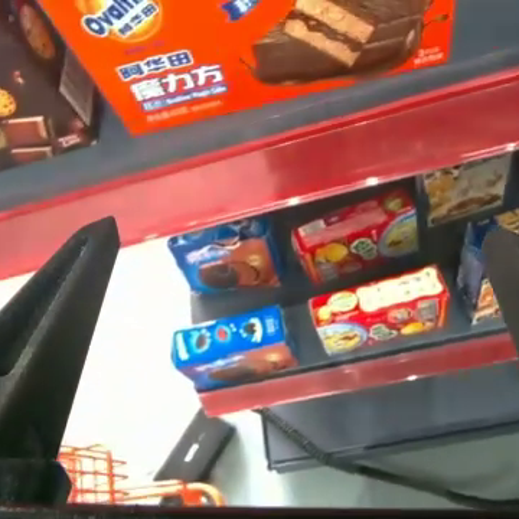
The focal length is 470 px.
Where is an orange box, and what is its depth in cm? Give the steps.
Pixel: (191, 59)
Edge pixels: (84, 67), (424, 67)
Size in pixels = 424 - 84 = 340 px
True size: about 15.1 cm
Distance = focal length * true size / size in pixels = 470 * 15.1 / 340 = 20.9 cm
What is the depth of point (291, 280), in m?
0.598
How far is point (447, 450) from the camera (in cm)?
110.0
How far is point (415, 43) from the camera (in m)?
0.199
